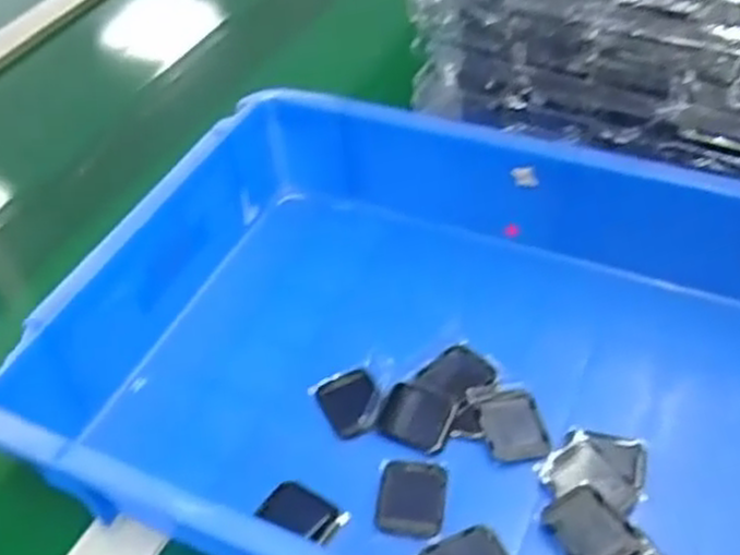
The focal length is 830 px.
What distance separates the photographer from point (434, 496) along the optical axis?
16.28 inches

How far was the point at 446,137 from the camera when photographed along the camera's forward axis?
0.52m

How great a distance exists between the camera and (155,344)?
0.49m

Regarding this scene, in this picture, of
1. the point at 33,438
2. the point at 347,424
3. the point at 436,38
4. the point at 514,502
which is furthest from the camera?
the point at 436,38

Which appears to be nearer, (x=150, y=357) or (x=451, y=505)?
(x=451, y=505)

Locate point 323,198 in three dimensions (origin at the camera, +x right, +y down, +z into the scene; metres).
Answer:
(-0.032, -0.055, 0.580)

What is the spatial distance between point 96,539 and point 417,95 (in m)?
0.35

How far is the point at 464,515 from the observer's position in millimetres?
405

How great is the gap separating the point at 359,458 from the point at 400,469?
0.02m

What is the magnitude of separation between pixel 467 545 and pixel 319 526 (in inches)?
2.82

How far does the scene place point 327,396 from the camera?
46.4 centimetres

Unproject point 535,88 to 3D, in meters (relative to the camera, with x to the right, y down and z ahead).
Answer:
(0.107, -0.123, 0.542)

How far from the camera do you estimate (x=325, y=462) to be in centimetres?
43.3

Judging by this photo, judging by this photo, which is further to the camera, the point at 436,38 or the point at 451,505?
the point at 436,38

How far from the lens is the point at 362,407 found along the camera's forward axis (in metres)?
0.46

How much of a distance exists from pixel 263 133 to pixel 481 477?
27.3cm

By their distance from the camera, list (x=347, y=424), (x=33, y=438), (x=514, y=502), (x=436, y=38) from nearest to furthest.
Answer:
(x=33, y=438) < (x=514, y=502) < (x=347, y=424) < (x=436, y=38)

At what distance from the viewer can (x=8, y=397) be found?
0.41 meters

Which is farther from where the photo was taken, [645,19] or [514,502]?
[645,19]

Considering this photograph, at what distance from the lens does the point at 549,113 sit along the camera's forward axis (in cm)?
54.0

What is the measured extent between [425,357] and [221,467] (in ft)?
0.42

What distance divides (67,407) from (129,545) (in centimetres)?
8.2

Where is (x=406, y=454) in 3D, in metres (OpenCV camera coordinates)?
(0.019, 0.092, 0.432)
